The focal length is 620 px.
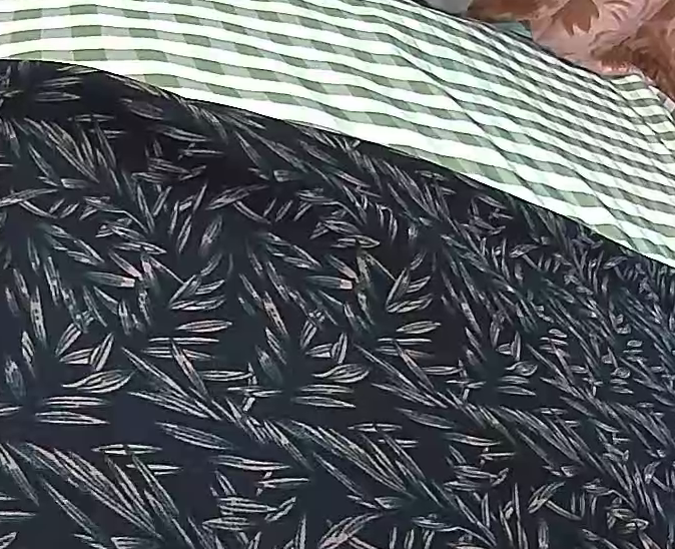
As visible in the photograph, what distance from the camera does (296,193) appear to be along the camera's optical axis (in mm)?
198

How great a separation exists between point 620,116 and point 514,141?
0.851ft

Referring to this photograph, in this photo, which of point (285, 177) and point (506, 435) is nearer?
point (506, 435)

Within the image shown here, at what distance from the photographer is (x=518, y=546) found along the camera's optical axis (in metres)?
0.14

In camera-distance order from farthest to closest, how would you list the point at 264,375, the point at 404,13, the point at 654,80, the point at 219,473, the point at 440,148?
1. the point at 654,80
2. the point at 404,13
3. the point at 440,148
4. the point at 264,375
5. the point at 219,473

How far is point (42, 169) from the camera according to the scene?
0.17m

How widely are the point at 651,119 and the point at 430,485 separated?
63.6 centimetres

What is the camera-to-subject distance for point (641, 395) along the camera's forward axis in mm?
223

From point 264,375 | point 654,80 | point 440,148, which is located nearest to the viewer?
point 264,375

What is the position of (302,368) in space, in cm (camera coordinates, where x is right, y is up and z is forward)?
(-0.9, -2.4, 15.6)

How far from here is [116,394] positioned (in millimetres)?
129

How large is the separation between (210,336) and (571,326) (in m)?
0.14

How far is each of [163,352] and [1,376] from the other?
39 mm

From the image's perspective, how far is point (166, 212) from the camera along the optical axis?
17.6 centimetres

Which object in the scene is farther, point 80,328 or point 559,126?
point 559,126

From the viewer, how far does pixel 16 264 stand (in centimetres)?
14.3

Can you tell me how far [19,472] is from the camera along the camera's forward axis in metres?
0.10

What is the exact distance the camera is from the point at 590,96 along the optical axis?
567 millimetres

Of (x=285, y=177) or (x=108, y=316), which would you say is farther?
(x=285, y=177)

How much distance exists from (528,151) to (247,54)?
18.8cm

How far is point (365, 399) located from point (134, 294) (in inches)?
2.57

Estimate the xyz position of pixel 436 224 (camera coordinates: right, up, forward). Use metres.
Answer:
(0.036, 0.019, 0.224)

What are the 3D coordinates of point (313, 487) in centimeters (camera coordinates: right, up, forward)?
(-0.5, -4.7, 13.2)
